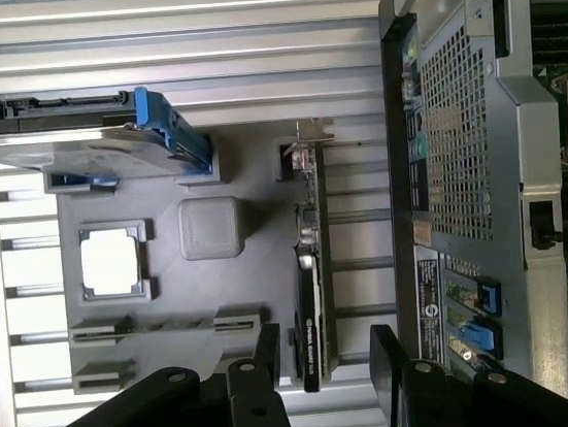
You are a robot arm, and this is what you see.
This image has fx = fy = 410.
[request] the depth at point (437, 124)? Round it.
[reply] roughly 25 centimeters
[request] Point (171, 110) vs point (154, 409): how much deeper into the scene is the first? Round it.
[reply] roughly 11 centimeters
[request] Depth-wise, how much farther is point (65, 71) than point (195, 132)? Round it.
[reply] roughly 8 centimeters
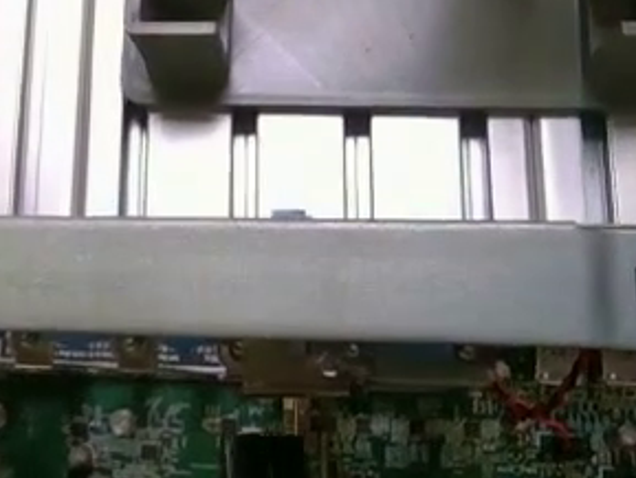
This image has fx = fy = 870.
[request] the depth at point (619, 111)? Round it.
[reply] roughly 30 centimeters
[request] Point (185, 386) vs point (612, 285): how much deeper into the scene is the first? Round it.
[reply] roughly 15 centimeters
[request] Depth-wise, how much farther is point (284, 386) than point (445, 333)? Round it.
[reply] roughly 4 centimeters
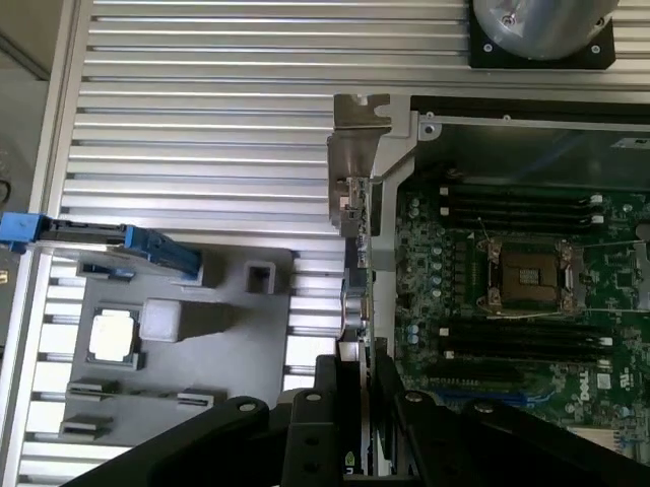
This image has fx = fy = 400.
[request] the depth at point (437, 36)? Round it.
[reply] roughly 46 centimeters
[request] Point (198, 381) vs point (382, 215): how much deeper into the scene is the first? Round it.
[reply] roughly 13 centimeters
